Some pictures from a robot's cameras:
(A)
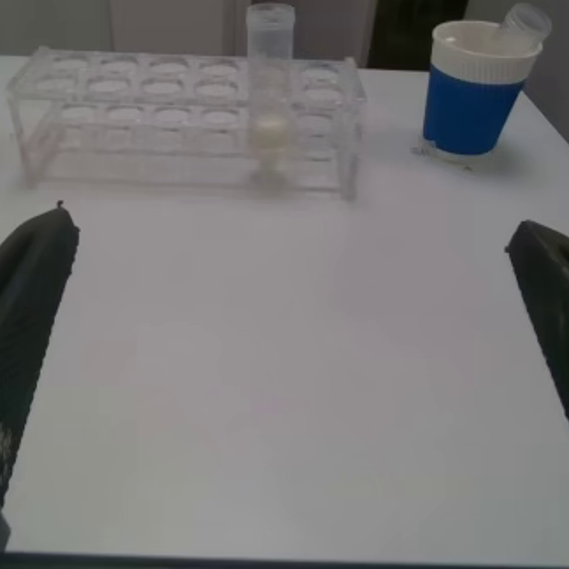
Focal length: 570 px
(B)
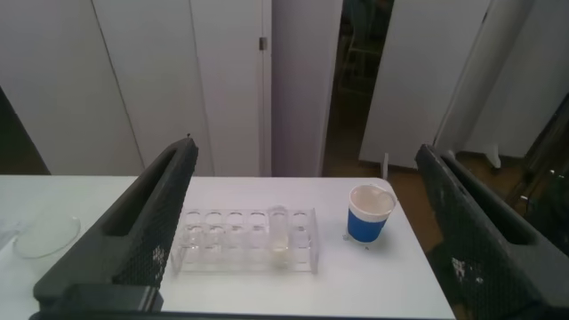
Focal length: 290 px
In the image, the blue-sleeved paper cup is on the right.
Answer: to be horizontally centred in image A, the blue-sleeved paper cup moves left.
